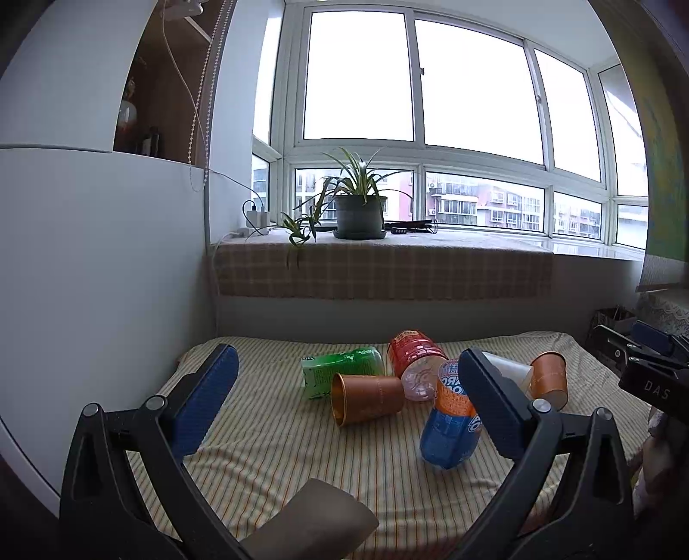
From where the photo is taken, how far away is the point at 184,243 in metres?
0.509

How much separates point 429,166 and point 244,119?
0.926 meters

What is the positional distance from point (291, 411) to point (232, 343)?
0.799 feet

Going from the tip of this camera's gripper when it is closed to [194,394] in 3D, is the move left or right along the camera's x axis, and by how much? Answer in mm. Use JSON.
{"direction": "left", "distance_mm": 49}

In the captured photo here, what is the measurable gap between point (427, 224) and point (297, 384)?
768 millimetres

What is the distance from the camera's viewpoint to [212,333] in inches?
24.66

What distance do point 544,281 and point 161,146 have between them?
1083mm

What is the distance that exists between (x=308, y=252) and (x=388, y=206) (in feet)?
2.767

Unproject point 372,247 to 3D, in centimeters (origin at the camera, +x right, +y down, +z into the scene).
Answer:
(5.9, -5.7, 59.2)

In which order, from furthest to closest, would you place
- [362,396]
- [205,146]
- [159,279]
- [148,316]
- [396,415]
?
1. [205,146]
2. [159,279]
3. [148,316]
4. [396,415]
5. [362,396]

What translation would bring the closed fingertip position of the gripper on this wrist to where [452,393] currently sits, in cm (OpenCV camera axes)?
(9.4, 7.2, 7.4)

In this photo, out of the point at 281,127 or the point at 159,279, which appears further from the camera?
the point at 281,127

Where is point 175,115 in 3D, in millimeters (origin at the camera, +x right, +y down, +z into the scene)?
(-431, -397, 476)

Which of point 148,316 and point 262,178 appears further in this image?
point 262,178

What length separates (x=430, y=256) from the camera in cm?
59.1

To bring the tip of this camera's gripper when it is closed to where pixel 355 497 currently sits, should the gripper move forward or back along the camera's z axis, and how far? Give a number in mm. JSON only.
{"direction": "forward", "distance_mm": 62}

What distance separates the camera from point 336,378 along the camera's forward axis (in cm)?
32.4

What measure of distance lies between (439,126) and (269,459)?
59.88 inches

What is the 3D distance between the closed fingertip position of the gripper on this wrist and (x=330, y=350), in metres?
0.386

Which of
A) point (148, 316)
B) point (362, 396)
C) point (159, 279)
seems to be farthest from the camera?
point (159, 279)

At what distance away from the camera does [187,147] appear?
499 millimetres

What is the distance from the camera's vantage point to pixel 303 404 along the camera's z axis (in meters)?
0.341

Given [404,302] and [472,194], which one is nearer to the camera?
[404,302]

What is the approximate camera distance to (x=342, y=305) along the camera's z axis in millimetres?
619

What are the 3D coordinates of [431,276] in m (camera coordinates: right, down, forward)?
(0.200, 0.008, 0.600)

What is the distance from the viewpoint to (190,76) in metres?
0.443

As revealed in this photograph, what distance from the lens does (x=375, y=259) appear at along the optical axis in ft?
1.958
